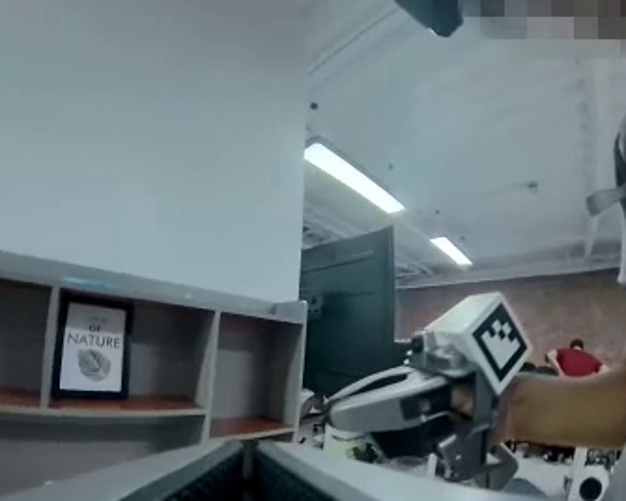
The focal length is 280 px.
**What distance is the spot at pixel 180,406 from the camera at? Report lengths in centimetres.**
45.6

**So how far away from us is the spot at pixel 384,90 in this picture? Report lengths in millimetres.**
1948

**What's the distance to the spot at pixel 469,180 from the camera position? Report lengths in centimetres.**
286.9

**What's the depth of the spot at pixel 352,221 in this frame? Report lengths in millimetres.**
3799

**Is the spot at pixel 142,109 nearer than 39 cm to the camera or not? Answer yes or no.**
no

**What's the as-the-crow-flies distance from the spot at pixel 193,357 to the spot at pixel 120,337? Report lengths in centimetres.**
17.3

